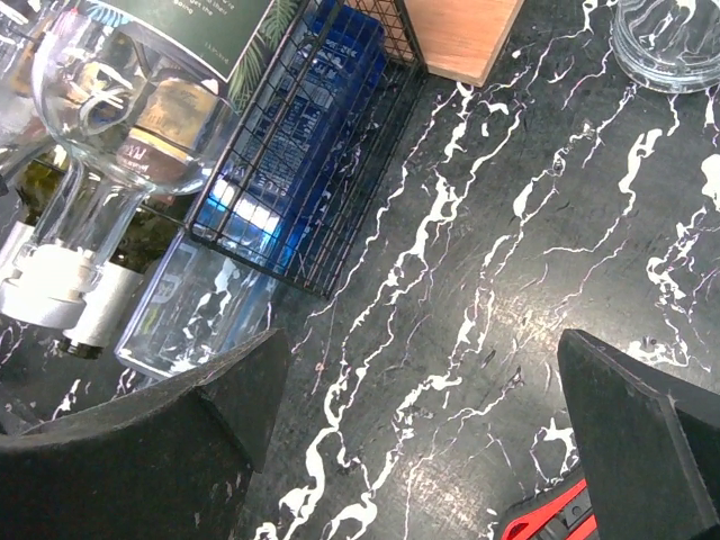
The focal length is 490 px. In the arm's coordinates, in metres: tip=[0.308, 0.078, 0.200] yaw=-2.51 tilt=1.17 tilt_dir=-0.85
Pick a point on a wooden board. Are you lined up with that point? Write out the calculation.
Wooden board: at (462, 27)
Going straight down, the gripper lands at: (485, 379)
Gap right in the image ≈ -0.003 m
Gap up in the image ≈ 0.269 m
Image right, in the arm's axes = (cos(yaw), sin(yaw)) = (cos(-2.51), sin(-2.51)) = (-0.807, -0.590)
Image up, in the arm's axes = (-sin(yaw), cos(yaw)) = (0.590, -0.807)
Move = gap right · image right + gap up · image up = -0.003 · (-0.807, -0.590) + 0.269 · (0.590, -0.807) = (0.161, -0.215) m
New position = tip + move = (0.308, 0.078) + (0.161, -0.215) = (0.469, -0.137) m
Length of the move = √(0.161² + (-0.215)²) = 0.269 m
Lined up (within 0.02 m)? 0.269 ≥ 0.02, so no
